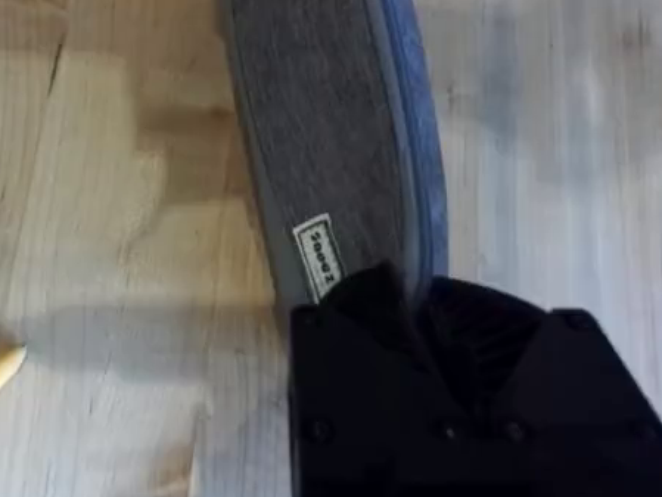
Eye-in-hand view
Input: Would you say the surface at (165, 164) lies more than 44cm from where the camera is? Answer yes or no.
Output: No.
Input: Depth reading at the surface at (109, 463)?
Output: Roughly 22.9cm.
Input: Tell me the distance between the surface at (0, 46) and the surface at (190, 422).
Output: Roughly 21.1cm.
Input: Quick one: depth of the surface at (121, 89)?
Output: Roughly 27.0cm.
